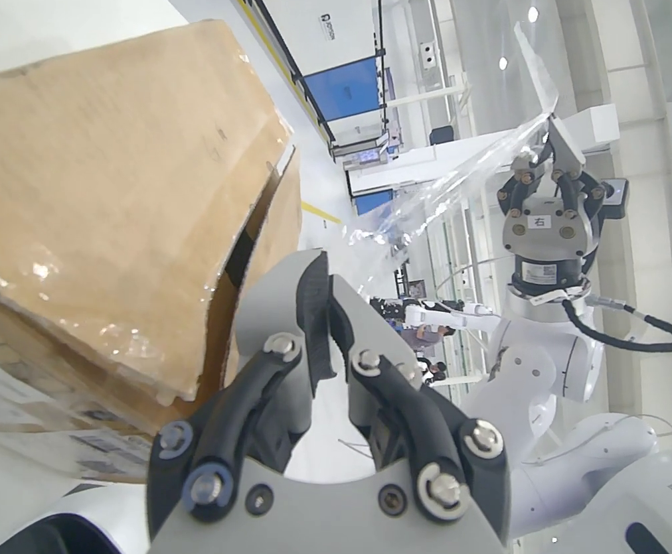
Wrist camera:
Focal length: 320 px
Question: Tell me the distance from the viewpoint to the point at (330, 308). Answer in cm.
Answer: Roughly 11.4 centimeters from the viewpoint.

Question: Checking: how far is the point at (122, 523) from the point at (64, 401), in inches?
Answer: Somewhere around 25.2 inches.

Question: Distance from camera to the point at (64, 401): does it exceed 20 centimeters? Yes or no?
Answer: no

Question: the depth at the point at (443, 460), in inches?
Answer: 2.5 inches or so.

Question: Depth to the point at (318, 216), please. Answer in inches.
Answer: Roughly 156.6 inches.

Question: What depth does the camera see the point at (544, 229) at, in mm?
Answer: About 284 millimeters from the camera.

